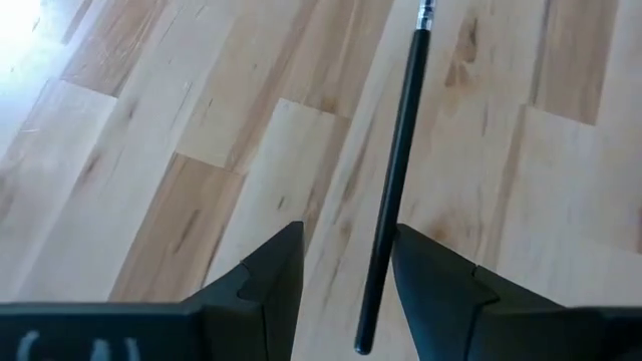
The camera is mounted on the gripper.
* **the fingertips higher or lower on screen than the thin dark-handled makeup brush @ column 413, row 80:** lower
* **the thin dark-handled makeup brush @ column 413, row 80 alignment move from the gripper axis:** right by 0.8 inches; up by 2.0 inches
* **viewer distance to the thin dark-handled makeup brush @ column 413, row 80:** 4.1 inches
